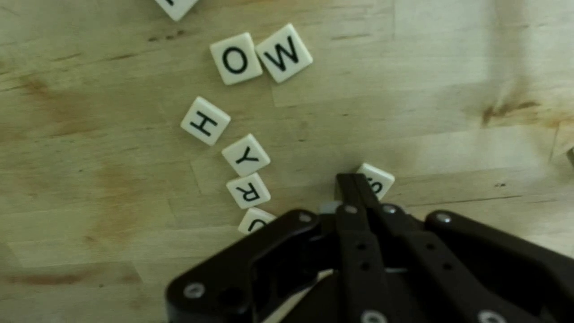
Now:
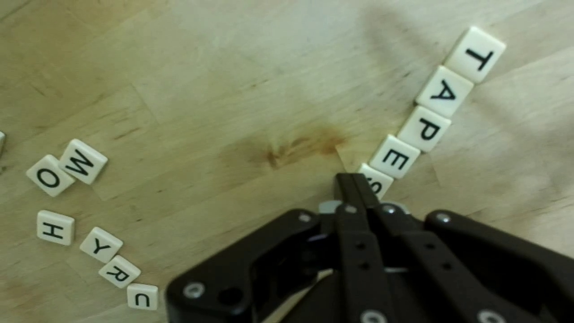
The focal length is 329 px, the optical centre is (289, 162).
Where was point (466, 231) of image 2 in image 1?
on the gripper
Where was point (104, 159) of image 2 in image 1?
[310, 58]
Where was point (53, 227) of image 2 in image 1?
[206, 119]
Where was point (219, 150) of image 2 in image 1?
[438, 88]
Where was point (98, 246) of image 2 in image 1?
[245, 156]
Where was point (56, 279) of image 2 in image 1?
[167, 180]
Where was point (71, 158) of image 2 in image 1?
[277, 44]
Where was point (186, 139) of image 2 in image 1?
[412, 65]
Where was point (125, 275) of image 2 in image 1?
[255, 196]
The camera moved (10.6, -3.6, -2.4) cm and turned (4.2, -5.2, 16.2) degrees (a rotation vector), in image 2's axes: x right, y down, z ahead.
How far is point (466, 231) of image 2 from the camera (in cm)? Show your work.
In image 1: it moves with the camera, so can't triangulate
Depth by eye ≈ 11.2 cm
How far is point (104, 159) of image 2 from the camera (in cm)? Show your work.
In image 1: (310, 58)
Lens distortion: small
Corrected for the turn = (310, 58) rotated by (-4.2, 5.2, -16.2) degrees = (313, 77)
Parallax in x = 313 - 104 = 209 px
Pixels from centre = 313 - 289 = 24 px
Depth = (focal length · move right - pixels from centre · move ahead) / parallax = (329 · 10.6 - 24 · (-2.4)) / 209 = (3487.4 - (-57.6)) / 209 = 3545 / 209 = 17.0 cm
